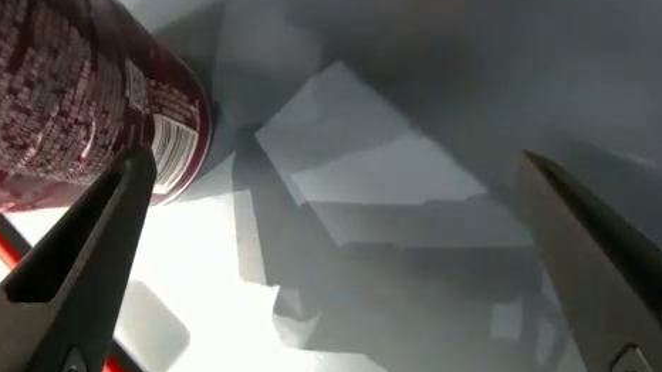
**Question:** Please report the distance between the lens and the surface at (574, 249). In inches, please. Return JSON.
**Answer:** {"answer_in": 3.8}

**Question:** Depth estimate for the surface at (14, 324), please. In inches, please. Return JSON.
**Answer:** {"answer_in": 2.7}

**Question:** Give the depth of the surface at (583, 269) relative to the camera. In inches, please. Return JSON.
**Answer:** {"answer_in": 3.7}

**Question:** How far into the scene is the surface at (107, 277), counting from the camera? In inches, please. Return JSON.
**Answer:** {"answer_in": 3.5}

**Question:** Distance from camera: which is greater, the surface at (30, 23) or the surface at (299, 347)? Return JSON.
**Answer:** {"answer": "surface at (299, 347)"}

